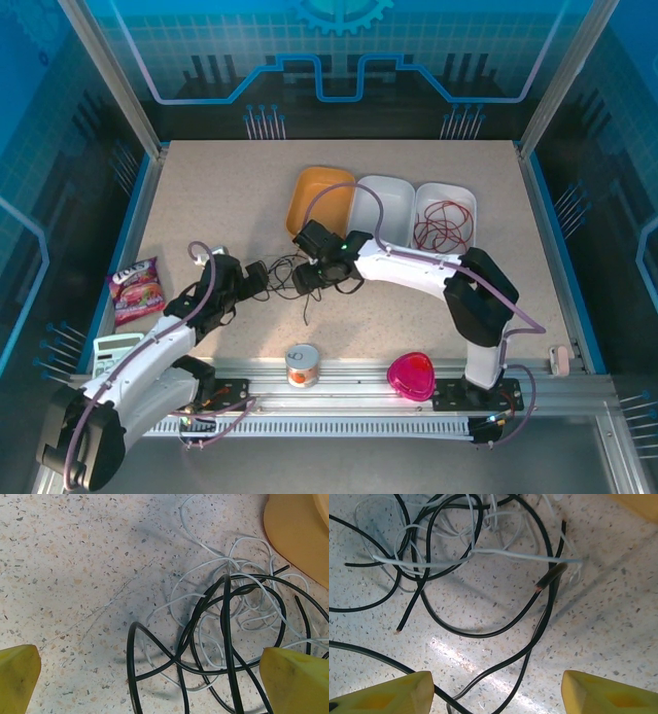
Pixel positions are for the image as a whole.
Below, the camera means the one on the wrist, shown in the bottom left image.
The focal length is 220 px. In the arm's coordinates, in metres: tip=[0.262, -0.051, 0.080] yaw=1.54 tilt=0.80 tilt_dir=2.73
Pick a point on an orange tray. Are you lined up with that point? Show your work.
Orange tray: pixel (297, 514)
Going straight down, the gripper lands at: (114, 648)
Gap right in the picture ≈ 0.139 m
Gap up in the picture ≈ 0.106 m
Picture right, in the arm's axes = (cos(yaw), sin(yaw)) = (cos(1.54), sin(1.54)) = (0.031, 1.000)
Picture up, in the arm's axes = (-sin(yaw), cos(yaw)) = (-1.000, 0.031)
Move = gap right × picture right + gap up × picture up = 0.139 × (0.031, 1.000) + 0.106 × (-1.000, 0.031) = (-0.102, 0.142) m
Goal = tip + move = (0.262, -0.051) + (-0.102, 0.142) = (0.160, 0.091) m
Length of the move = √((-0.102)² + 0.142²) = 0.175 m
Lined up (within 0.02 m)? 0.175 ≥ 0.02, so no
